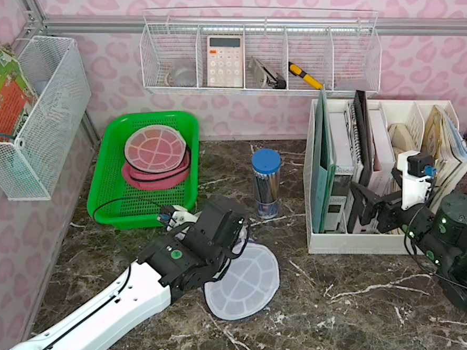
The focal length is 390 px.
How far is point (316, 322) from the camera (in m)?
0.87
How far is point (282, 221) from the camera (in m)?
1.04
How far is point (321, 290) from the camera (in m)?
0.92
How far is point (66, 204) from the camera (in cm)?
112.2
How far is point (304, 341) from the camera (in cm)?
84.7
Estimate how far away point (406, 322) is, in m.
0.87
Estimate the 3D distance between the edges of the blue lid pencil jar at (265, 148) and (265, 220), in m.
0.21
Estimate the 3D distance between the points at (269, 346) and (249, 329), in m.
0.06
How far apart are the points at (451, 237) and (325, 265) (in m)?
0.43
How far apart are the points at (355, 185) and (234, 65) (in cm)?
45.2
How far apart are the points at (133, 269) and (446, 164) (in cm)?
64.9
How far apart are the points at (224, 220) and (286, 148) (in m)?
0.66
